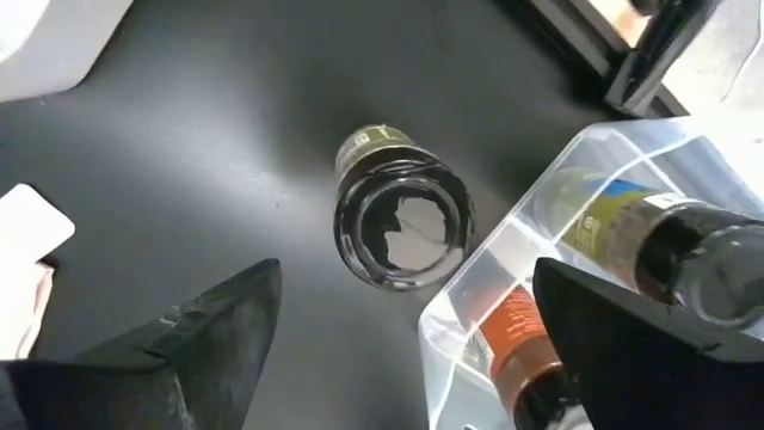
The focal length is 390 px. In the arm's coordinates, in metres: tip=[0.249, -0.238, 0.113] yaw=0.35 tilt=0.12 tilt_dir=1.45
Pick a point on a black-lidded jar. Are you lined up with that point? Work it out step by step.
Black-lidded jar: pixel (404, 226)
Going straight down, the gripper lands at: (411, 261)
Offset right in the image ~ -0.003 m
Offset up in the image ~ 0.011 m
Image right, in the arm's axes = (cos(yaw), sin(yaw)) = (cos(0.35), sin(0.35)) = (0.939, 0.343)
Image up, in the arm's axes = (-sin(yaw), cos(yaw)) = (-0.343, 0.939)
Move = offset right * image right + offset up * image up = -0.003 * (0.939, 0.343) + 0.011 * (-0.343, 0.939) = (-0.007, 0.009) m
Target = tip + move = (0.249, -0.238) + (-0.007, 0.009) = (0.242, -0.229) m
Distance to move = sqrt((-0.007)**2 + 0.009**2) = 0.011 m
Lined up (within 0.02 m)? 0.011 < 0.02, so yes
